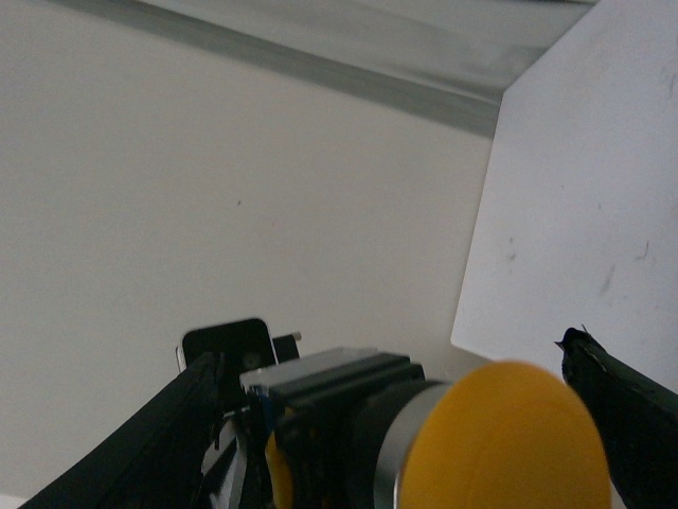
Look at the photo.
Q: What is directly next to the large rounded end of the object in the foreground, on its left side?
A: A silver-coloured ring
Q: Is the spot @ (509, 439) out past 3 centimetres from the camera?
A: yes
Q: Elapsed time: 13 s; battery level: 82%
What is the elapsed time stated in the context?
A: The stated elapsed time is 13 s.
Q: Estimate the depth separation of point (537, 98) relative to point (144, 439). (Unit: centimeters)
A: Point (537, 98) sits 56.8 centimetres further back.
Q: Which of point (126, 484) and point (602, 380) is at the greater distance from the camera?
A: That would be point (602, 380).
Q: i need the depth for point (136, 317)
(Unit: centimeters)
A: It's 71.5 centimetres away.
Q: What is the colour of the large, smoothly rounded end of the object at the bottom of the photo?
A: Yellow-orange
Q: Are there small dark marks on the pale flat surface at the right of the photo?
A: Yes, there are small dark marks on that surface.
